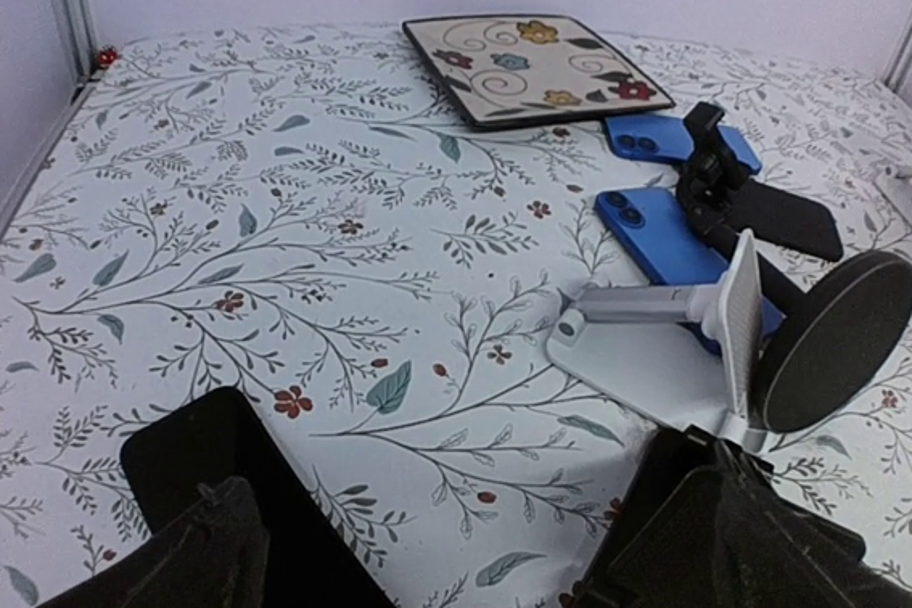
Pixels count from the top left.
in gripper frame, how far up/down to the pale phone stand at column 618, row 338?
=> down by 0.090 m
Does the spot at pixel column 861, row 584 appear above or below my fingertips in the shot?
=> below
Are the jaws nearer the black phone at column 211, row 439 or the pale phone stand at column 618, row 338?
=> the black phone
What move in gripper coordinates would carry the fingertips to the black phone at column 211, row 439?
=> left by 0.126 m; down by 0.089 m; forward by 0.094 m
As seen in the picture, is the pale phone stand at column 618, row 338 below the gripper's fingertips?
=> no
